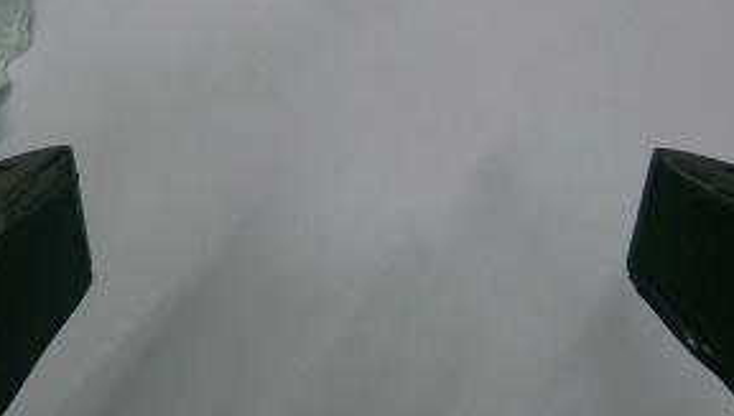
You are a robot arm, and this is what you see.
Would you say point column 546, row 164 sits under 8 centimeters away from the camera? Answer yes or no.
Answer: no
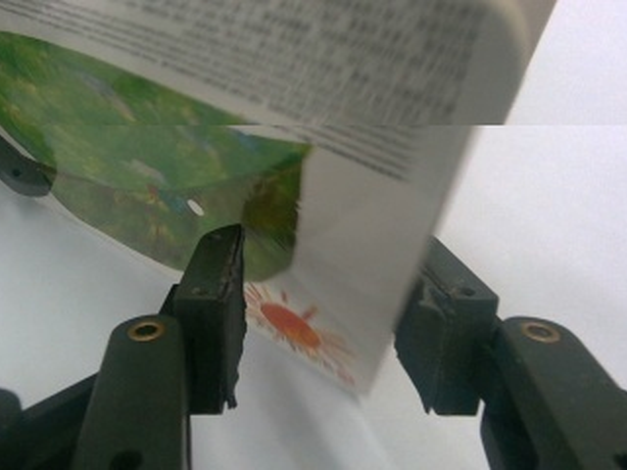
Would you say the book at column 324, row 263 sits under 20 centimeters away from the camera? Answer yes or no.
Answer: yes
